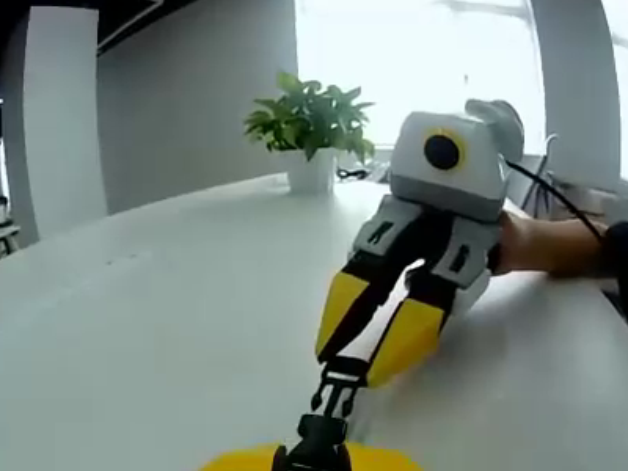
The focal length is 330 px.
| shallower of the surface at (124, 223) and the buckle at (321, 440) | buckle at (321, 440) |
| camera depth of the surface at (193, 446) (m) | 0.125 |
| pixel of the potted plant | (310, 124) |
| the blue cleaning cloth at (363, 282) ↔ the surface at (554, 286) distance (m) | No blue cleaning cloth in this image. |
| white table pixel | (82, 368) |
| the surface at (492, 328) observed depth (m) | 0.225 |
